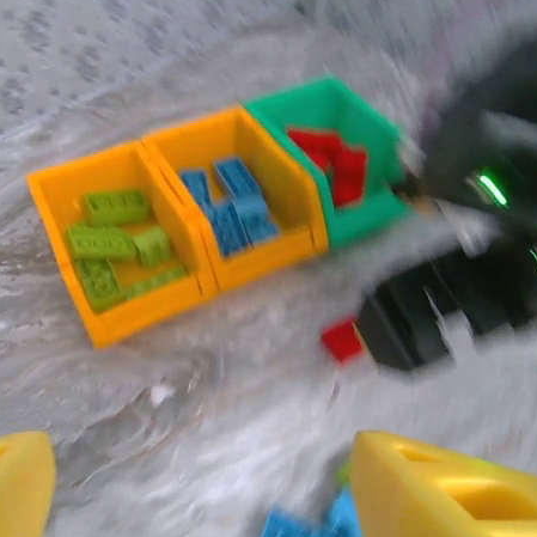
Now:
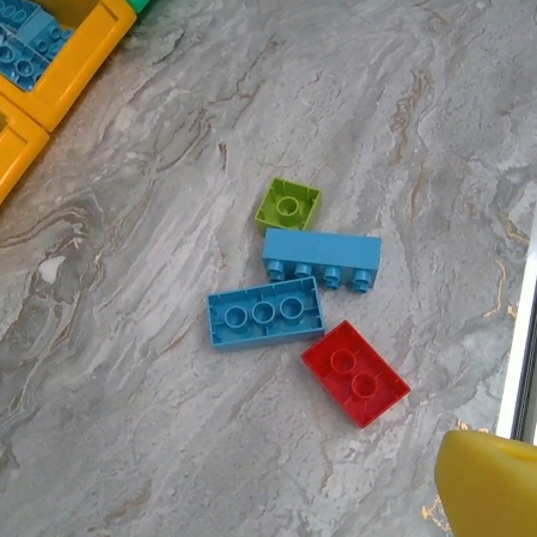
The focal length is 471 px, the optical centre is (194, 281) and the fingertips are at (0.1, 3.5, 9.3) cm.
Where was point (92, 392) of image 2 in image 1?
[141, 516]
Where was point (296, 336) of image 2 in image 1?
out of view
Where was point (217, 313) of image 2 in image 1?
[272, 527]
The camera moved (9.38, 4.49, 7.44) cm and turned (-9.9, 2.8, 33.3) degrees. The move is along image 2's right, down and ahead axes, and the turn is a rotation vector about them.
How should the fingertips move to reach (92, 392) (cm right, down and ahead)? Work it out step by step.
Same point in image 1: (141, 516)
Lens distortion: small
With the camera's turn undone = (141, 516) rotated by (9.9, -2.8, -33.3) degrees = (230, 423)
Shift in x = 230 - 92 = 138 px
Pixels from centre = 230 - 194 = 36 px
Depth = (focal length * move right - pixels from centre * move ahead) / shift = (471 * 9.38 - 36 * 7.44) / 138 = (4417.98 - 267.84) / 138 = 4150.14 / 138 = 30.1 cm
Right of the camera = (x - centre x) * depth / focal length = (92 - 194) * 30.1 / 471 = -6.5 cm
Down from the camera = (y - centre y) * depth / focal length = (392 - 281) * 30.1 / 471 = 7.1 cm
Offset = (right, down, depth) - fingertips = (-6.5, 7.1, 30.1) - (0.1, 3.5, 9.3) = (-6.6, 3.6, 20.8) cm
If I closed now, would that point be between the fingertips? no
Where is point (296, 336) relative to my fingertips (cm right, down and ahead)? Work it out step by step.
Same point in image 1: out of view, so can't triangulate
Depth ~ 26.6 cm
Right of the camera = (x - centre x) * depth / focal length = (296 - 194) * 26.6 / 471 = 5.8 cm
Down from the camera = (y - centre y) * depth / focal length = (336 - 281) * 26.6 / 471 = 3.1 cm
Offset = (right, down, depth) - fingertips = (5.8, 3.1, 26.6) - (0.1, 3.5, 9.3) = (5.7, -0.4, 17.3) cm
If I closed now, would that point be between the fingertips? no
